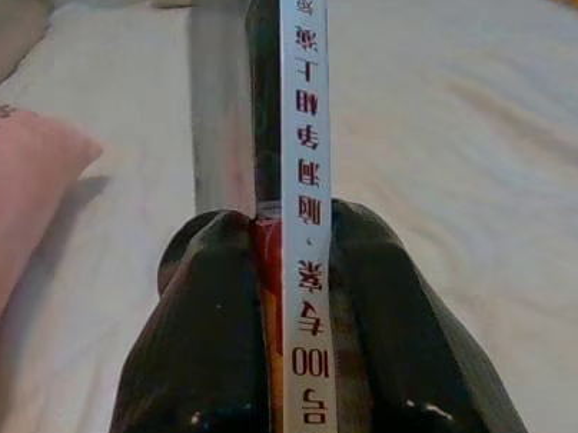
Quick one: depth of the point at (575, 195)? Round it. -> Around 43cm.
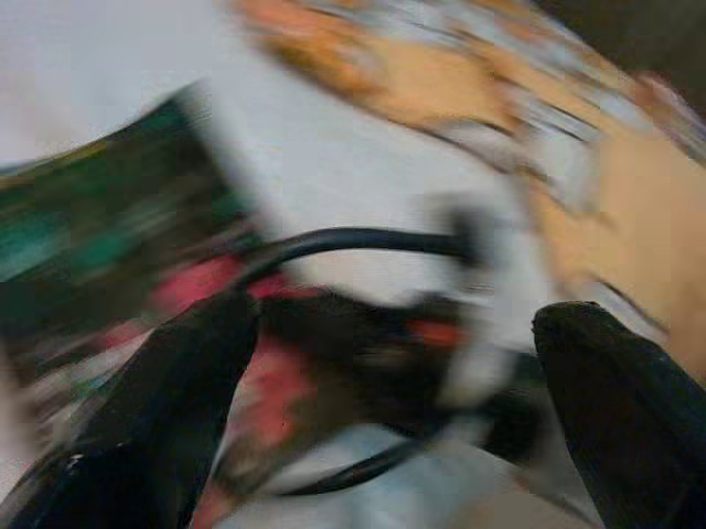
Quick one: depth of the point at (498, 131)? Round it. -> Around 46cm.
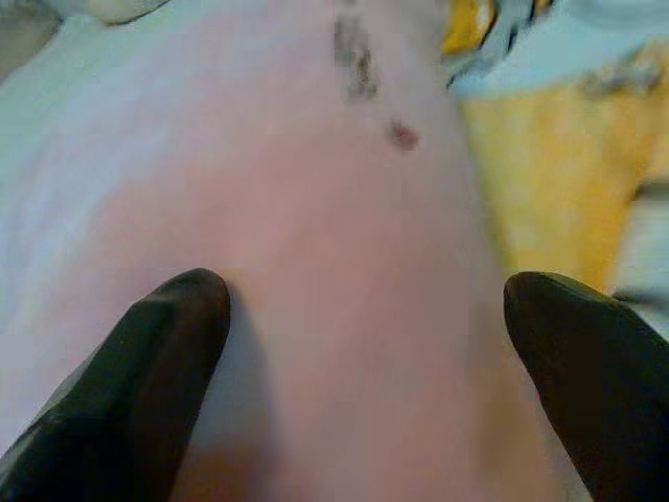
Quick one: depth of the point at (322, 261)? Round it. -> Around 11cm.
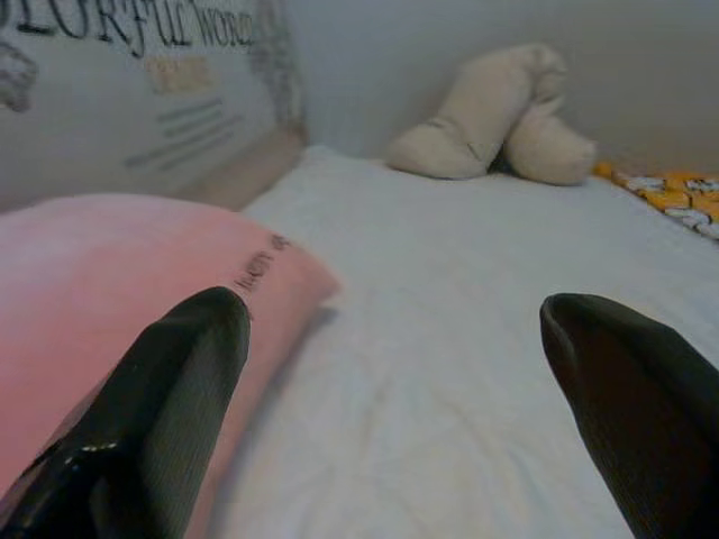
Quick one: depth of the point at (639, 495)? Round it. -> Around 7cm.
